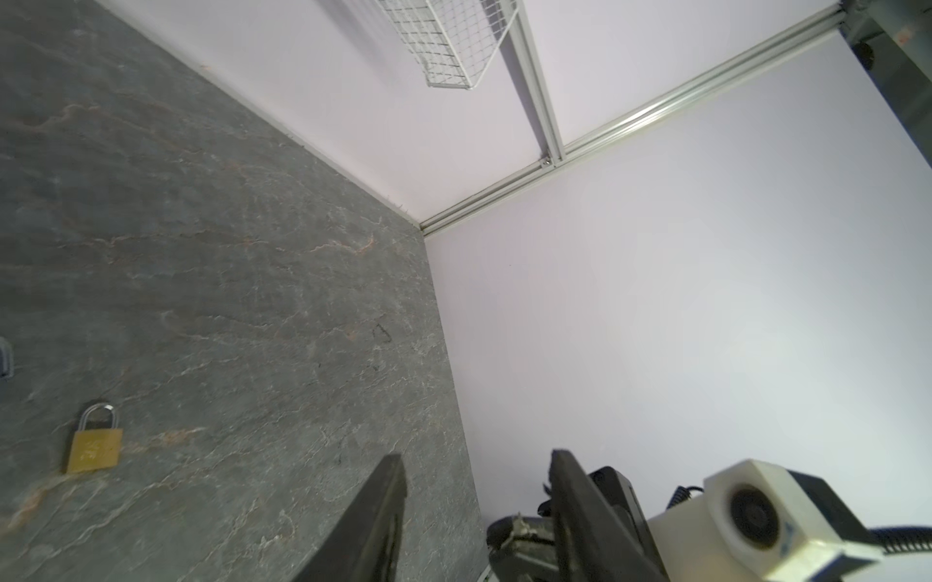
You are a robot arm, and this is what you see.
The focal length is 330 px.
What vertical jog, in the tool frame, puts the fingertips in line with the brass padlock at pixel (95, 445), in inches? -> It's 4.2 in down in the gripper's frame.
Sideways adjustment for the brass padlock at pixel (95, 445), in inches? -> It comes to 10.2 in to the left.
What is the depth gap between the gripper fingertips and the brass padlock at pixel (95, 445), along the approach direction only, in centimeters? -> About 9.8 cm along the axis.
